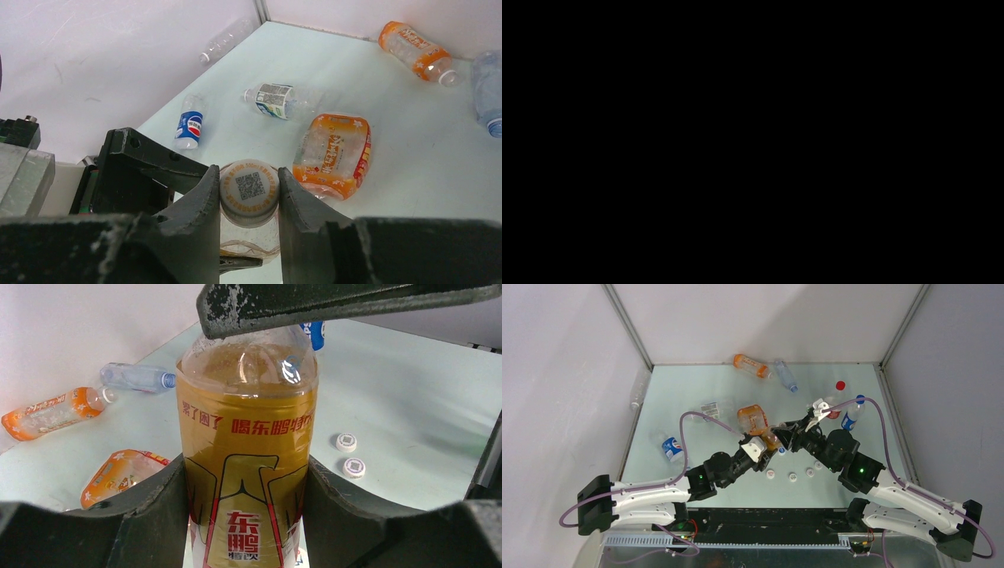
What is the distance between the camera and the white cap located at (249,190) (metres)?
0.118 m
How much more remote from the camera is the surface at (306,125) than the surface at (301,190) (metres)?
0.445 m
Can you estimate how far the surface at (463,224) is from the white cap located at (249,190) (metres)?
0.091 m
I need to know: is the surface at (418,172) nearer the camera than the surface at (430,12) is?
yes
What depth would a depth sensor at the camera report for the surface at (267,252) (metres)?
0.158 m
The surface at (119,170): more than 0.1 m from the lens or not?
yes
